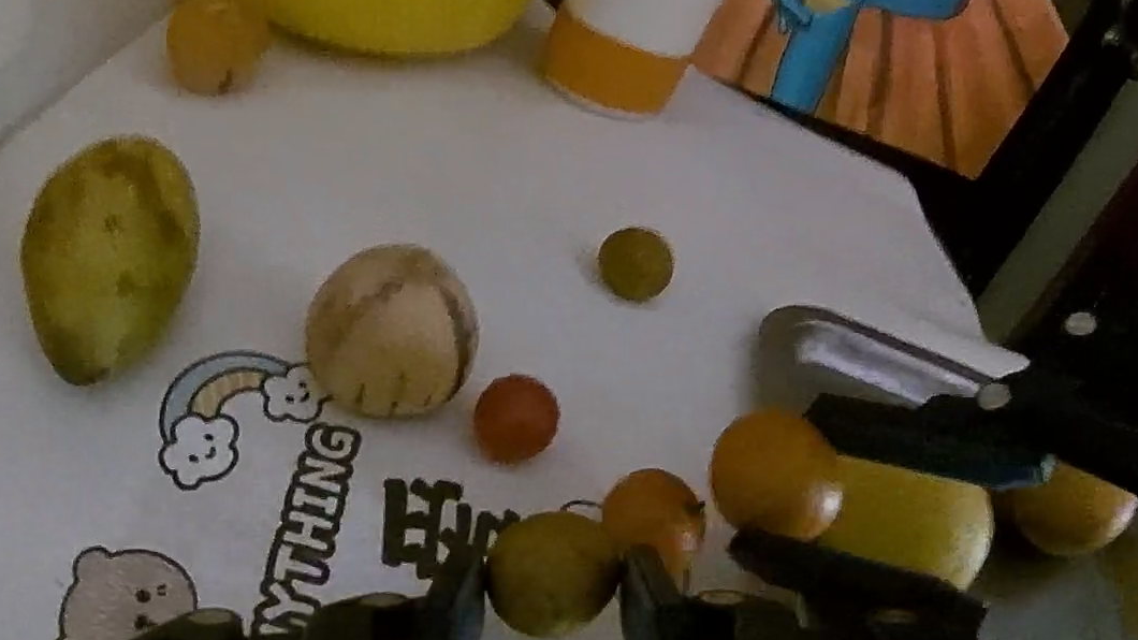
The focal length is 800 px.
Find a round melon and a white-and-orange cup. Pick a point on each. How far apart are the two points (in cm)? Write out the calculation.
Round melon: at (393, 347), depth: about 20.1 cm
White-and-orange cup: at (630, 42), depth: about 39.2 cm
Gap across the image: about 18.6 cm
Depth gap = 39.2 - 20.1 = 19.1 cm
Straight-line distance = sqrt(gap across the image^2 + depth gap^2) = sqrt(18.6^2 + 19.1^2) = 26.7 cm
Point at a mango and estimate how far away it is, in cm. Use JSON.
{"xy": [110, 257], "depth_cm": 17.4}
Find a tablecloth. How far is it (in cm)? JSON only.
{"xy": [652, 187], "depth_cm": 37.9}
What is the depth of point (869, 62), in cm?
81.0
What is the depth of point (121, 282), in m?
0.18
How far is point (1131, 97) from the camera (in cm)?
82.0
